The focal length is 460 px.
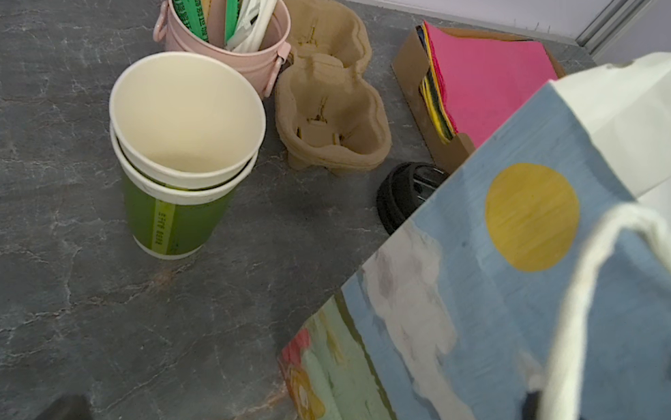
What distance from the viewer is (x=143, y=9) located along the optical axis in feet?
1.483

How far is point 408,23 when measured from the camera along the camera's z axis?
0.624 metres

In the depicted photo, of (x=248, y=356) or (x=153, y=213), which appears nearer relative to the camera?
(x=153, y=213)

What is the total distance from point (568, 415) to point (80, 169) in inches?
14.20

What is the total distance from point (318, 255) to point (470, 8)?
1.697ft

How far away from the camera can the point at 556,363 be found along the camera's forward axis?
0.100 metres

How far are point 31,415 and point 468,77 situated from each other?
0.479 metres

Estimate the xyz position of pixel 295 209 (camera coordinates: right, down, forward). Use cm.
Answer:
(-3.7, -0.2, 40.8)

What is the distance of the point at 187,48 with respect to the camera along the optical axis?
313 millimetres

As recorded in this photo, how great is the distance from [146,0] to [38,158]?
8.43 inches

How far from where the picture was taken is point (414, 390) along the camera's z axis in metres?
0.220

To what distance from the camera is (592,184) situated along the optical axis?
0.136m

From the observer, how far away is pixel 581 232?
0.140 metres

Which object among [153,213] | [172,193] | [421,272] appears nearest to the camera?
[421,272]

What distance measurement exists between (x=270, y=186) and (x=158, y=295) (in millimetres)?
130

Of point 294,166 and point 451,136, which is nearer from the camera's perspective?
point 294,166

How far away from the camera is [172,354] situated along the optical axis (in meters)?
0.314

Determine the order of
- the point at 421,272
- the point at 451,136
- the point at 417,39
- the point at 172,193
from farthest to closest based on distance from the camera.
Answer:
the point at 417,39
the point at 451,136
the point at 172,193
the point at 421,272

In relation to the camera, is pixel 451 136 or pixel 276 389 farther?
pixel 451 136

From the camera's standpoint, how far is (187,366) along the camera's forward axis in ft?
1.033

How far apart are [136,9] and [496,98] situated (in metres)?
0.401

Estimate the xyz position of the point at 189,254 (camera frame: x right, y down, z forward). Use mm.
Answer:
(-113, 31, 350)

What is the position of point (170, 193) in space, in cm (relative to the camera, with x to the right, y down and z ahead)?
(-9.3, -0.9, 24.9)
